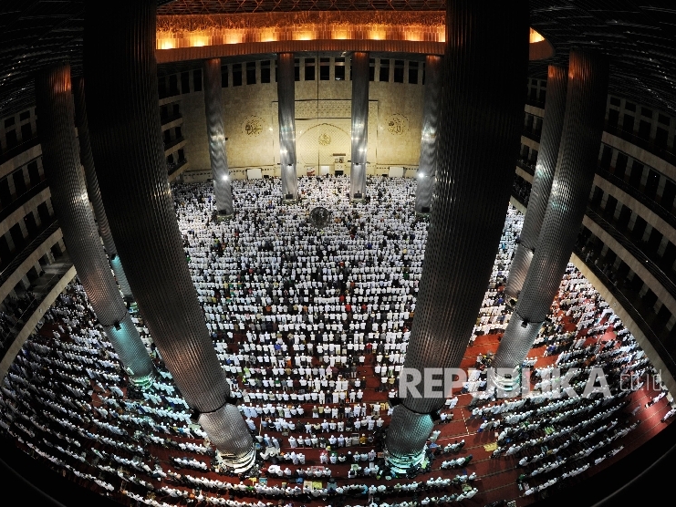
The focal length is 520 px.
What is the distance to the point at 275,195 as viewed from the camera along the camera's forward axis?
4351 cm

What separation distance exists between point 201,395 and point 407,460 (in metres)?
7.63

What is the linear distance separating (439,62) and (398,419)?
2569 centimetres

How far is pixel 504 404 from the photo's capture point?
68.4ft

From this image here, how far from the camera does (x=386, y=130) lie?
4838 cm

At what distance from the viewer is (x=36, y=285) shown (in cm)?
2601

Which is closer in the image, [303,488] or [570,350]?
[303,488]

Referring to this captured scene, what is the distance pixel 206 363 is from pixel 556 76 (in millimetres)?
20051

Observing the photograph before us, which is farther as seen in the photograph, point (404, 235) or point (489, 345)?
point (404, 235)

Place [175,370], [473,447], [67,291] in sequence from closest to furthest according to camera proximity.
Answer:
[175,370]
[473,447]
[67,291]

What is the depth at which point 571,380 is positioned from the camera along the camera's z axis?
22.5m

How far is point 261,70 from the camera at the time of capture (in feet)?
149

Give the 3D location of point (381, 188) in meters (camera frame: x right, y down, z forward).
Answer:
(3.81, -5.68, 45.48)

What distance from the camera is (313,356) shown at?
24.5 metres

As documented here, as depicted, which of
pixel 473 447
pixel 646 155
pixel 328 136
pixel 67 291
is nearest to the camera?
pixel 473 447

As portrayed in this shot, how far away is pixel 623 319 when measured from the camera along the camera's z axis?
78.1ft

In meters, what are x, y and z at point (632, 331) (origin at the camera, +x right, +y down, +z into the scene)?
(13.07, 3.46, 23.03)

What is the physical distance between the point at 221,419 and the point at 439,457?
815 centimetres

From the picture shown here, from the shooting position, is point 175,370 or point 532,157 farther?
point 532,157

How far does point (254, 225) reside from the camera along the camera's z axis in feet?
122

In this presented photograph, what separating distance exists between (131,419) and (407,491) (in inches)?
439

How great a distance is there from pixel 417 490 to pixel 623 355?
12840 mm

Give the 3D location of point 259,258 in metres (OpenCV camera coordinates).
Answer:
(-4.80, 0.31, 32.07)
